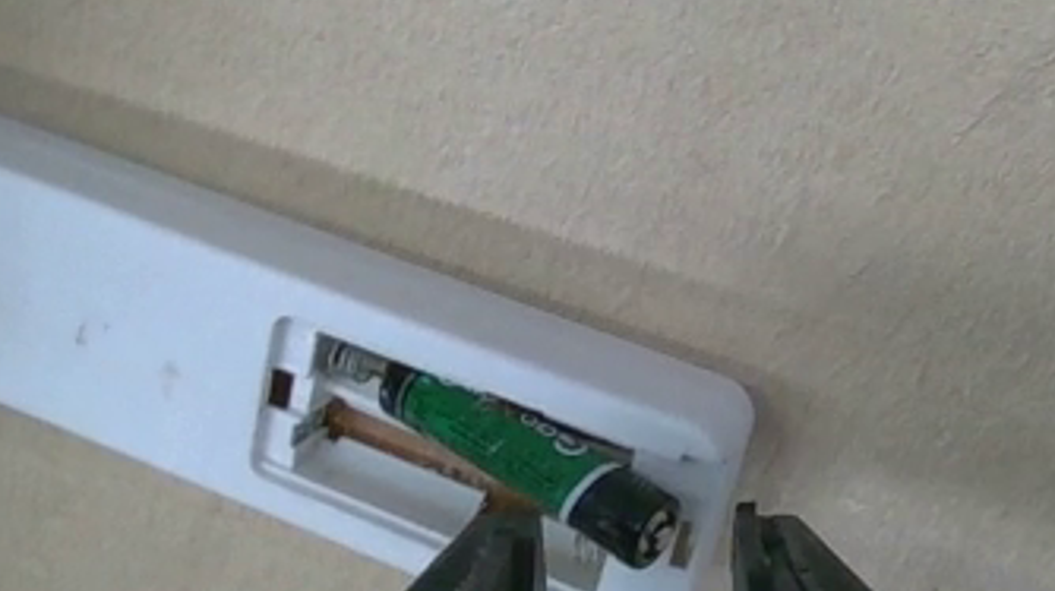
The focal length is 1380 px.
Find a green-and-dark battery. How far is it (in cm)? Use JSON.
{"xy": [506, 440], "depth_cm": 17.0}
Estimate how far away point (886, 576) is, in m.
0.189
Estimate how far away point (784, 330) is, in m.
0.184
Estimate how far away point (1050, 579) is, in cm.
18.3
